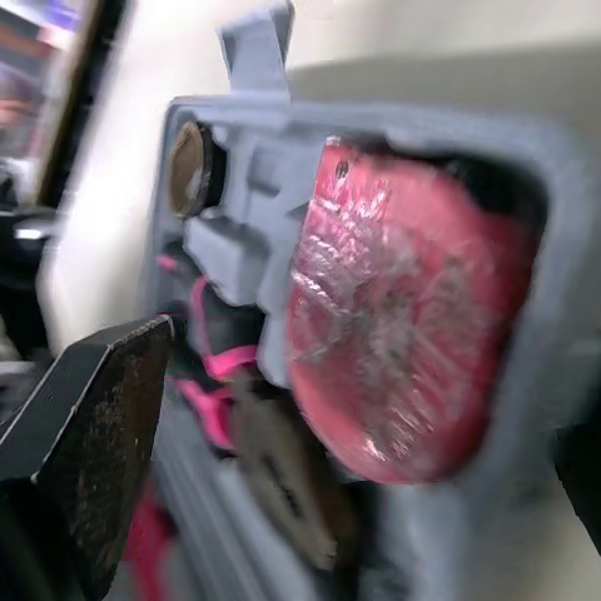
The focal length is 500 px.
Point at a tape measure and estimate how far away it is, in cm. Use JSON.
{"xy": [405, 338], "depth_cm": 8.0}
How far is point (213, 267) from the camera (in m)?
0.156
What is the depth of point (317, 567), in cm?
11.1
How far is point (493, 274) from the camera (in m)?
0.066
